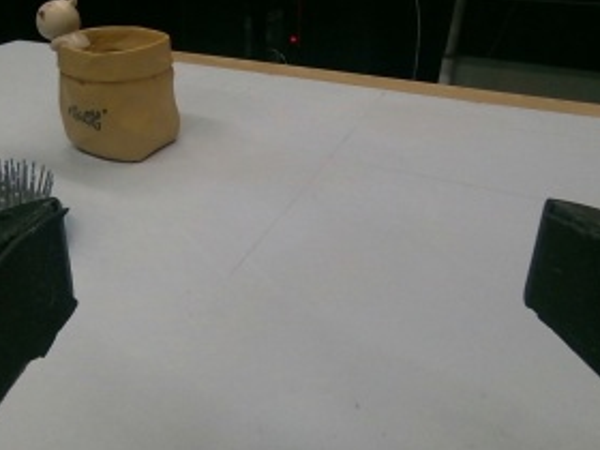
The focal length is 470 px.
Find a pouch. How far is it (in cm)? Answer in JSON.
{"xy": [118, 95], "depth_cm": 29.9}
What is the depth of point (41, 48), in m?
0.609
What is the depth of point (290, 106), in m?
0.416
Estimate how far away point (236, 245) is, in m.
0.247
